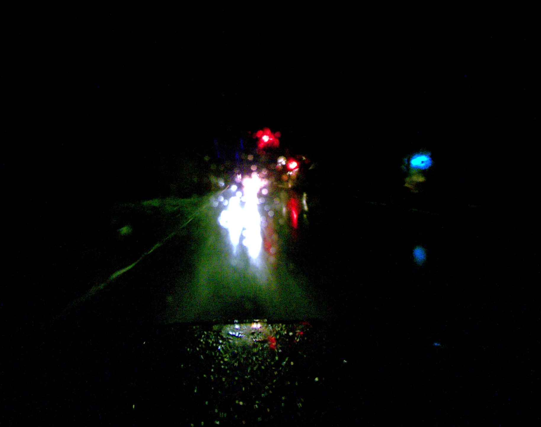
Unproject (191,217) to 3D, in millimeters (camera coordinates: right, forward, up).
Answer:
(-3546, 12017, -214)

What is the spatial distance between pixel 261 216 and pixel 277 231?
3.54 metres

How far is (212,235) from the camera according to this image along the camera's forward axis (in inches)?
325

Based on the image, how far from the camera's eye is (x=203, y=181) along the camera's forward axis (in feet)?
97.4

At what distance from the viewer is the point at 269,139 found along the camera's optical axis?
113 feet

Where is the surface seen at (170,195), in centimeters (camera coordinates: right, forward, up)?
(-903, 2375, 161)

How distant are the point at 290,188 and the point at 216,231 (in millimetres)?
24672

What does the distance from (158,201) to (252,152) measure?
105ft

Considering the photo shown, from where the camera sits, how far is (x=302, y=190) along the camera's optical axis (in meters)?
28.6

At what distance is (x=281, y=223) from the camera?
10371 millimetres

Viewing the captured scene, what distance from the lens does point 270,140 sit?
34525 millimetres

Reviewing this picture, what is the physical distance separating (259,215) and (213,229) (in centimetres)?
348

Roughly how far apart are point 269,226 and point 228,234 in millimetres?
1847

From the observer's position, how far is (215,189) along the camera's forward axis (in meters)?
30.7

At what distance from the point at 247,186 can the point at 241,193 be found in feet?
5.64

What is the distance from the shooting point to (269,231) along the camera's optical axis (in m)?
8.84

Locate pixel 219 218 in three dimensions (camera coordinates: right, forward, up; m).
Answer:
(-2.16, 11.48, -0.25)

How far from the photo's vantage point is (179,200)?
20.8 m
